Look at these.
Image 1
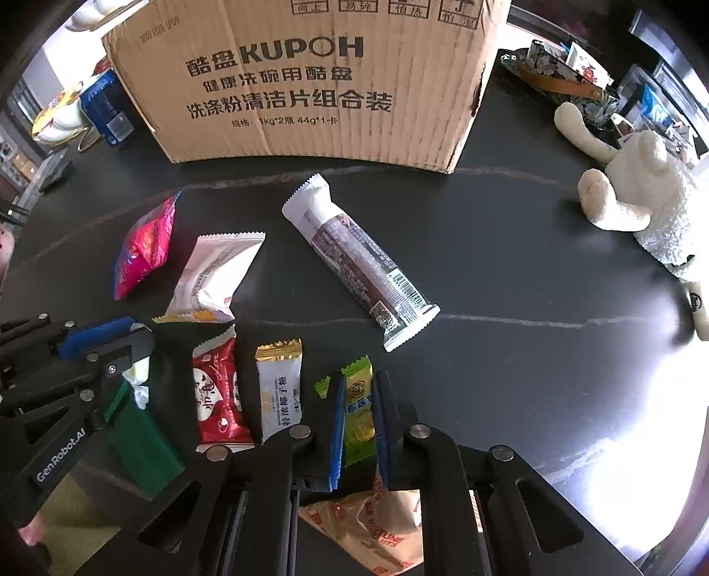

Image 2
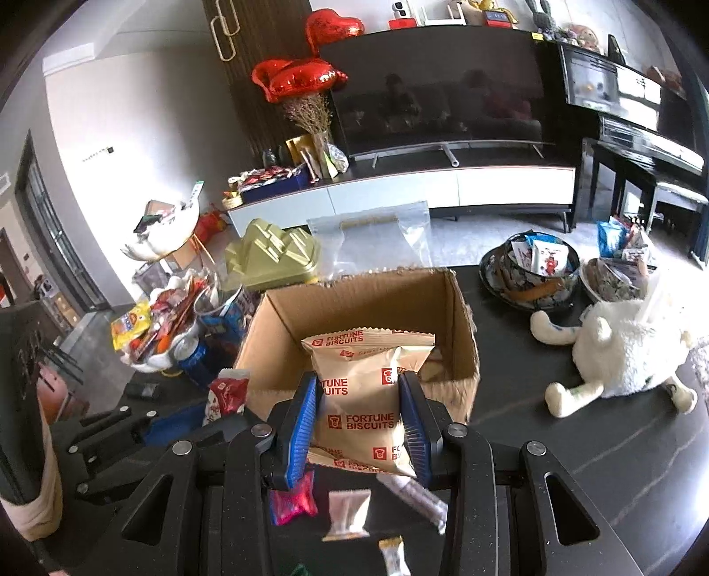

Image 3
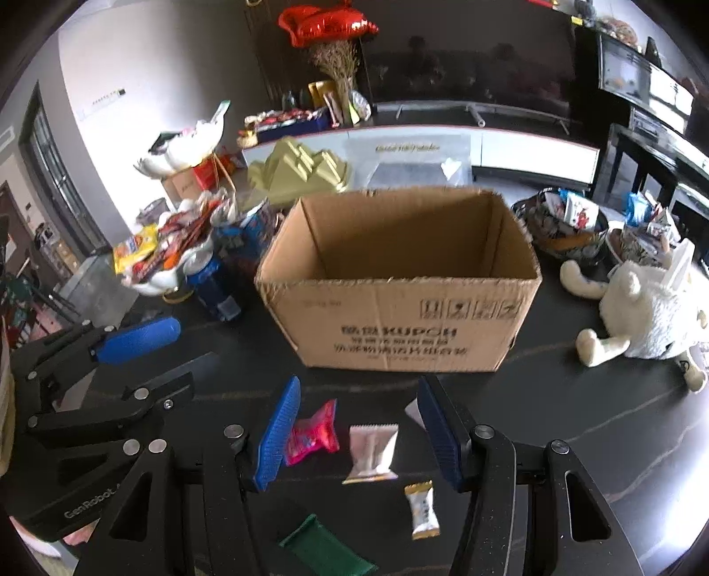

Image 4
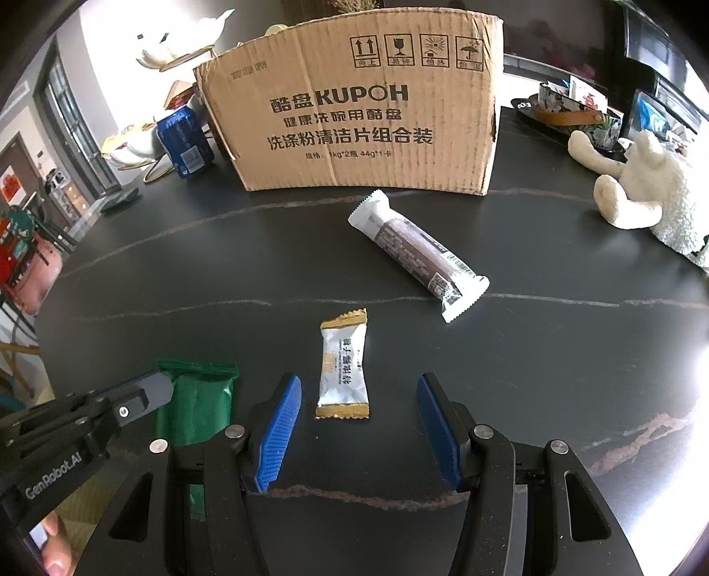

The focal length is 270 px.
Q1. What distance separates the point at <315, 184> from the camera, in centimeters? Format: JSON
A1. {"estimate_cm": 23}

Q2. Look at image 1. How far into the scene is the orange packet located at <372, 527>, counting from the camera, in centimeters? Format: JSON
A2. {"estimate_cm": 9}

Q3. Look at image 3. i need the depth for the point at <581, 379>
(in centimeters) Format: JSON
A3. {"estimate_cm": 25}

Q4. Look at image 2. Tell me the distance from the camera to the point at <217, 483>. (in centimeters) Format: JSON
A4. {"estimate_cm": 6}

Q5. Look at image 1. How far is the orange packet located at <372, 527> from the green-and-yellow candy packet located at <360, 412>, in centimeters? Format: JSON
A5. {"estimate_cm": 5}

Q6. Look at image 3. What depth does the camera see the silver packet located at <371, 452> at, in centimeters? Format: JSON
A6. {"estimate_cm": 24}

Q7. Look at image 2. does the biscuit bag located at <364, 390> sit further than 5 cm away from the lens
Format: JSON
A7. {"estimate": true}

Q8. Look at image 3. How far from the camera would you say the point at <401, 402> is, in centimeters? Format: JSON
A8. {"estimate_cm": 29}

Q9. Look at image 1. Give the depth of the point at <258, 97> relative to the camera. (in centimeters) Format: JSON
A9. {"estimate_cm": 12}

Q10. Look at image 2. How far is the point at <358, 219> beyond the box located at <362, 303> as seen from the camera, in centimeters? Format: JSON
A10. {"estimate_cm": 8}

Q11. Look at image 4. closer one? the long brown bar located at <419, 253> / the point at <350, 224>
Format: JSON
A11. {"estimate": "long brown bar located at <419, 253>"}

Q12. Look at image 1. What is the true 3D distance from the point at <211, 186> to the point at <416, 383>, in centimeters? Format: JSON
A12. {"estimate_cm": 20}

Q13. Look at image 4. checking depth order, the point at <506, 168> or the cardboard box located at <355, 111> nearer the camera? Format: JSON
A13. {"estimate": "cardboard box located at <355, 111>"}

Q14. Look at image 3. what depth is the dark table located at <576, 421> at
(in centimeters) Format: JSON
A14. {"estimate_cm": 22}

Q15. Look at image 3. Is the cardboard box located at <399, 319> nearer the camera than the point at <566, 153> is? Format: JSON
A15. {"estimate": true}

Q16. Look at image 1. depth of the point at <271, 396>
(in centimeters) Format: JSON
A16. {"estimate_cm": 12}

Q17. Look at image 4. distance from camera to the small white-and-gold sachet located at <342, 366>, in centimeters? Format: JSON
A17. {"estimate_cm": 13}

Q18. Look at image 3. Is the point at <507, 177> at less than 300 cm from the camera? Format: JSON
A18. {"estimate": true}

